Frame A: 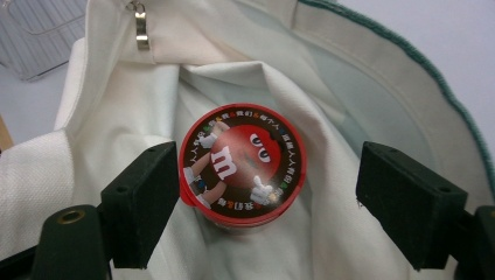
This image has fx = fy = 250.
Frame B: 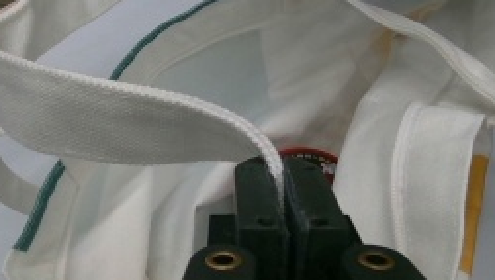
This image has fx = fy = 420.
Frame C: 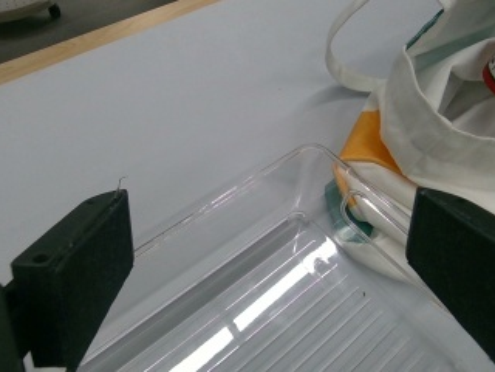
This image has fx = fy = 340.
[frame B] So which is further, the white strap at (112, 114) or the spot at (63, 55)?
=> The spot at (63, 55).
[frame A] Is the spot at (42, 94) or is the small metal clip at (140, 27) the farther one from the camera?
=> The spot at (42, 94).
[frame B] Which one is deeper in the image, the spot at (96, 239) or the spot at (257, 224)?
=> The spot at (96, 239).
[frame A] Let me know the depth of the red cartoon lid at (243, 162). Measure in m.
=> Approximately 0.122 metres.
